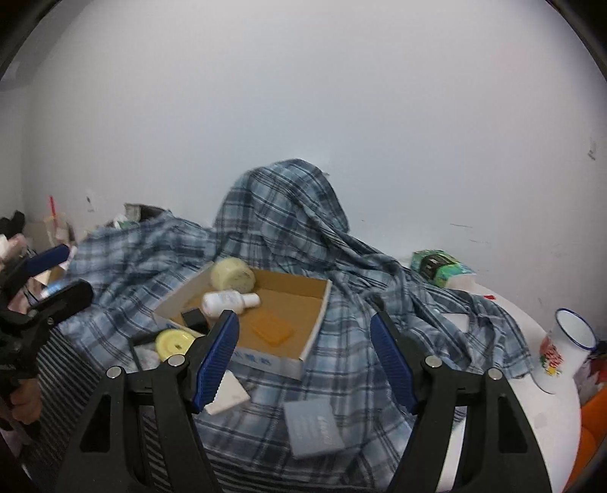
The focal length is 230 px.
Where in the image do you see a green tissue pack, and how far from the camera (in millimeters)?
(440, 266), 424 millimeters

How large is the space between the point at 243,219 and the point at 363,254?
0.241 meters

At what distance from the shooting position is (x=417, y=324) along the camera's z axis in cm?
29.9

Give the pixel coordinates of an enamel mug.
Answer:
(565, 349)

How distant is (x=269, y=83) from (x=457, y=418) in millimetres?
719

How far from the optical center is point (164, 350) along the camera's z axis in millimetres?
227

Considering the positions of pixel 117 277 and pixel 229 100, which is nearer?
pixel 117 277

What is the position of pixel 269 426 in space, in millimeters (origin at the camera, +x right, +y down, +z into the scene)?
(-35, 179, 192)

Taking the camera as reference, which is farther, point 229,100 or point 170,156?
point 170,156

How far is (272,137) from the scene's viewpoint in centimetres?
51.7

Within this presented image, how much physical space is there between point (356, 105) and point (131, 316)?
2.081 ft

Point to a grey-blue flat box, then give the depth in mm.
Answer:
[313, 427], 176 mm

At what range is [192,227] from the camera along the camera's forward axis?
528 millimetres

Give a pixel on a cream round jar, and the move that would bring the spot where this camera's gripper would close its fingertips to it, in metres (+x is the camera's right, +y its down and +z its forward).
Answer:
[232,274], offset (-0.113, -0.003, 0.232)

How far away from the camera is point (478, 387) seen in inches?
2.16

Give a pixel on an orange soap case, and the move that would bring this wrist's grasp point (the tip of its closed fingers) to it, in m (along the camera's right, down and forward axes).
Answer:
(271, 327), offset (-0.045, 0.071, 0.194)

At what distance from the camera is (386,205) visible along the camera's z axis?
536mm

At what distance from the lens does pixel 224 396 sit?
0.661 feet

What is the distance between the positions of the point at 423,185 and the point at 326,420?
1.732 feet

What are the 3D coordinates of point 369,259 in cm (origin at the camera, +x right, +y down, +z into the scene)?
(12.7, 1.2, 43.0)

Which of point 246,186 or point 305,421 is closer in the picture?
point 305,421

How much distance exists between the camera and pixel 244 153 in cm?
54.5

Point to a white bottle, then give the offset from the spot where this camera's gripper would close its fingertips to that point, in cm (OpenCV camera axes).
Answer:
(228,302), offset (-11.3, 3.7, 20.6)
